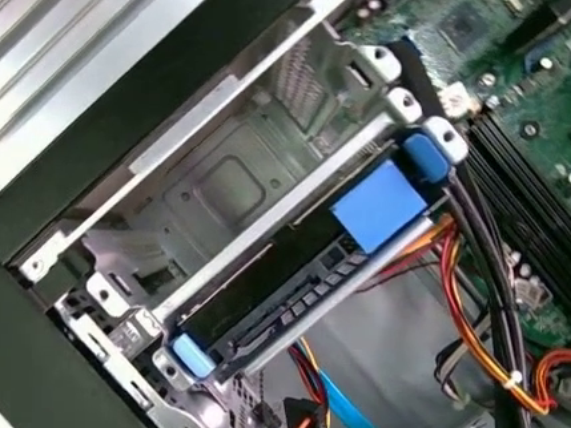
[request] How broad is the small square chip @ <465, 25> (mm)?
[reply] I'd put it at 22 mm.
